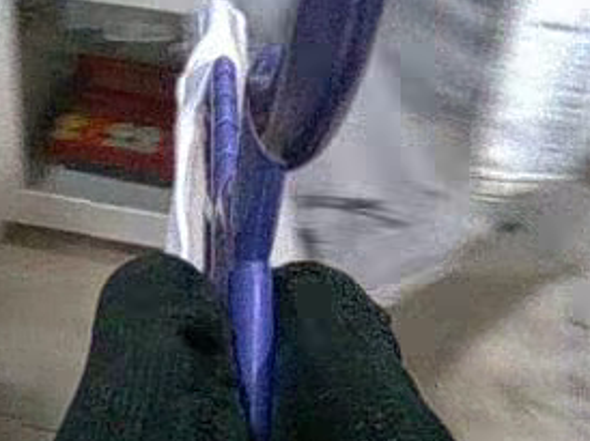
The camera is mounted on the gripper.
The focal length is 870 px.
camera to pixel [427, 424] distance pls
6.9cm
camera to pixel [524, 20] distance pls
34.4cm
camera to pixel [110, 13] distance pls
102.1cm
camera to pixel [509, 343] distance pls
49.3cm
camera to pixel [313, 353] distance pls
7.5cm
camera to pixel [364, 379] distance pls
7.1cm
